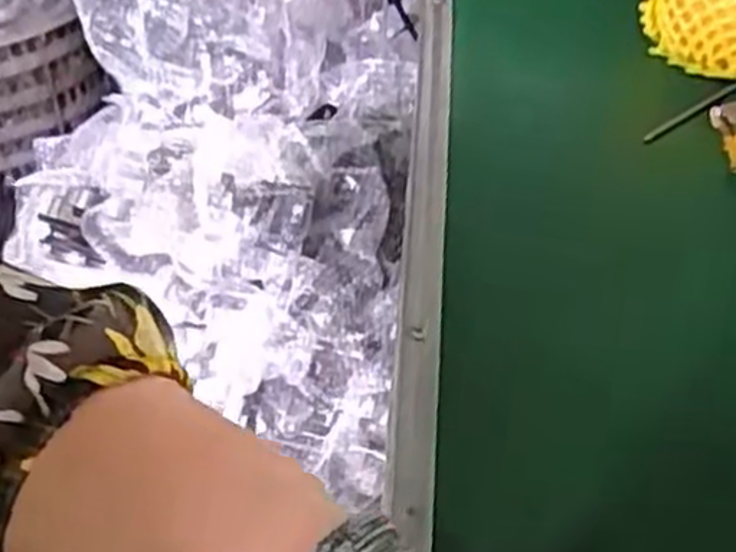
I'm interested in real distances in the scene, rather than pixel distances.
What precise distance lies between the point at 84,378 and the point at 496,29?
1.446 ft

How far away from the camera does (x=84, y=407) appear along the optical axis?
0.882ft

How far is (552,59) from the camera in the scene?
62.2 centimetres

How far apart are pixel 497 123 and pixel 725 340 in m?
0.224

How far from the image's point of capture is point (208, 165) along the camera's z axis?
75.0 cm

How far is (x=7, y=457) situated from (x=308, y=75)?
0.626m

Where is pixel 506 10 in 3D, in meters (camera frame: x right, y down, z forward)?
(0.090, -0.169, 0.633)

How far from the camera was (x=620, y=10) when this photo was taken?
23.47 inches

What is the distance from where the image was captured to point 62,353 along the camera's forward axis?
0.273 metres

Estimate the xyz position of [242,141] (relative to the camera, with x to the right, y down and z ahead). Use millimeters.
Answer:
(-95, -101, 767)

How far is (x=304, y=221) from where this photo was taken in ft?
2.466

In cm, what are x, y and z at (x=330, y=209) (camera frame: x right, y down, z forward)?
(-2.8, -5.1, 78.7)

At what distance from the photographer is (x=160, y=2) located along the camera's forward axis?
0.876m

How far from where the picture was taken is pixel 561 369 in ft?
1.729

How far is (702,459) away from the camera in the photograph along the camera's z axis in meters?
0.463
